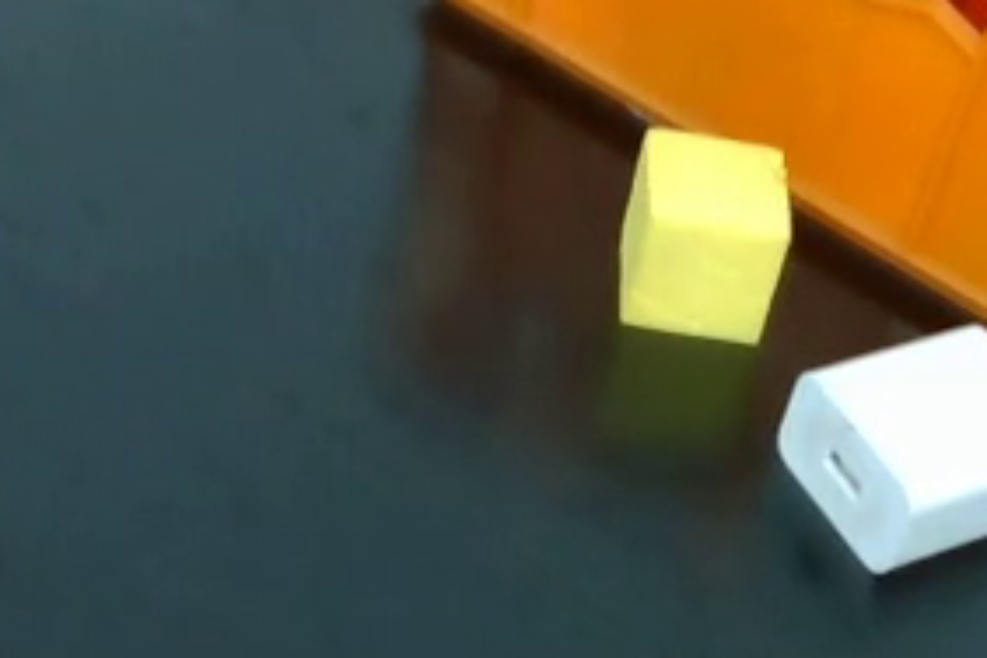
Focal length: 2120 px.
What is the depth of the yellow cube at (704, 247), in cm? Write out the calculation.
Actual size ≈ 4.6 cm
Endpoints: (689, 333), (723, 140)
Apparent size = √((723 - 689)² + (333 - 140)²) = 196 px
Distance = focal length · actual size / apparent size = 2120 · 4.6 / 196 = 49.8 cm
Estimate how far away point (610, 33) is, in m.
0.554
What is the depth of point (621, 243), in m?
0.524
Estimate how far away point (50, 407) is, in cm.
45.6
